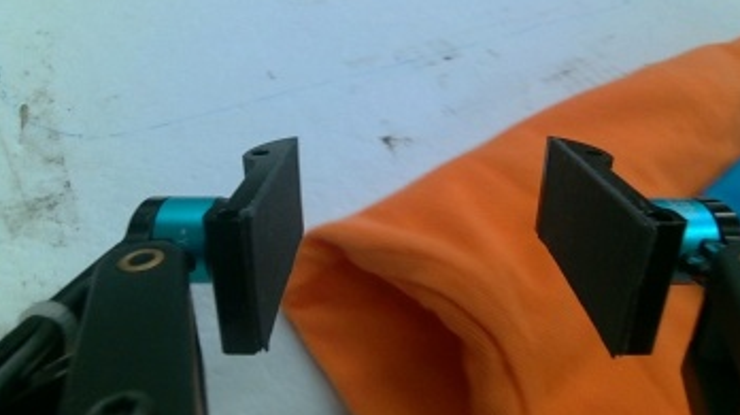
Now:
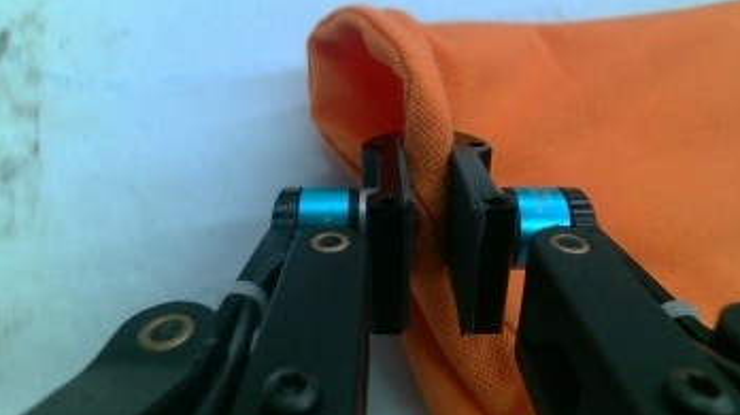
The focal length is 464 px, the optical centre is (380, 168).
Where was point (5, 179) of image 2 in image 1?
[50, 209]
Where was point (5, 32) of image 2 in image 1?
[24, 107]
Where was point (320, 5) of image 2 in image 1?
[262, 59]
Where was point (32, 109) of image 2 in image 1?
[59, 159]
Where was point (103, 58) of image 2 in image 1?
[103, 116]
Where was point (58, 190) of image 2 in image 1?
[91, 212]
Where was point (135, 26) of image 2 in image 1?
[122, 91]
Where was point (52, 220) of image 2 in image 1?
[92, 232]
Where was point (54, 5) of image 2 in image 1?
[56, 82]
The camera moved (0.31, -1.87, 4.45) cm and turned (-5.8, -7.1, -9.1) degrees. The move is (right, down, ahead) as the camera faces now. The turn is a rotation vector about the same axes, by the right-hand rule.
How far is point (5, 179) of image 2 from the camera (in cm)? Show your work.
In image 1: (50, 209)
Lens distortion: small
With the camera's turn undone = (50, 209) rotated by (5.8, 7.1, 9.1) degrees = (131, 116)
Shift in x = 131 - 5 = 126 px
Pixels from centre = 131 - 380 = -249 px
Depth = (focal length × move right - pixels from centre × move ahead) / shift = (464 × 0.31 - (-249) × 4.45) / 126 = (143.84 - (-1108.05)) / 126 = 1251.89 / 126 = 9.9 cm
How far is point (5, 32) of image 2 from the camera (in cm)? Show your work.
In image 1: (24, 107)
Lens distortion: small
With the camera's turn undone = (24, 107) rotated by (5.8, 7.1, 9.1) degrees = (117, 17)
Shift in x = 117 - 5 = 112 px
Pixels from centre = 117 - 380 = -263 px
Depth = (focal length × move right - pixels from centre × move ahead) / shift = (464 × 0.31 - (-263) × 4.45) / 112 = (143.84 - (-1170.35)) / 112 = 1314.19 / 112 = 11.7 cm
